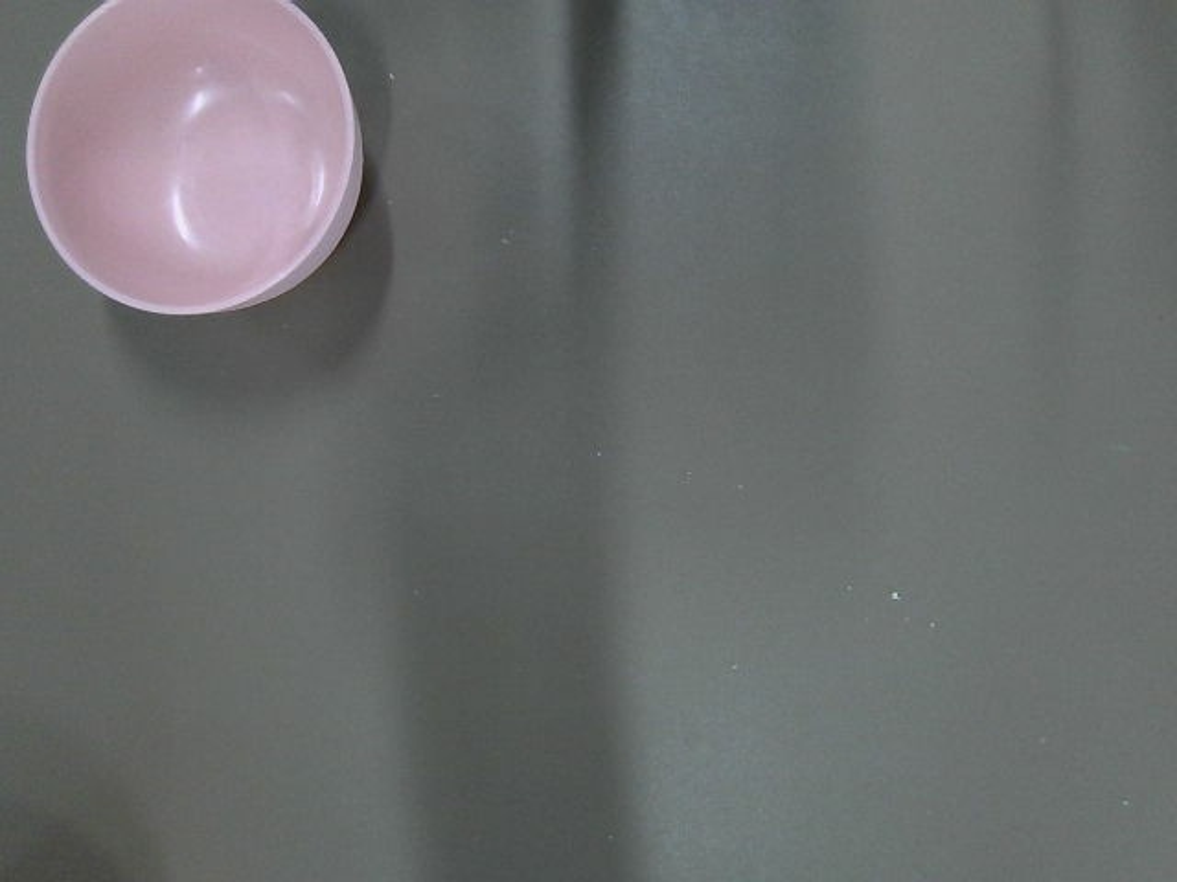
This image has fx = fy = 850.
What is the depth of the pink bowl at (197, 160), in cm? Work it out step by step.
Physical span ≈ 13.5 cm
Edge pixels: (28, 157), (361, 157)
Apparent span = 361 - 28 = 333 px
Distance from the camera = focal length * physical span / apparent span = 850 * 13.5 / 333 = 34.5 cm
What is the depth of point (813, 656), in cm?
35.5
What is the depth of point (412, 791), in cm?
37.0
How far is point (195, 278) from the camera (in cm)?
36.9
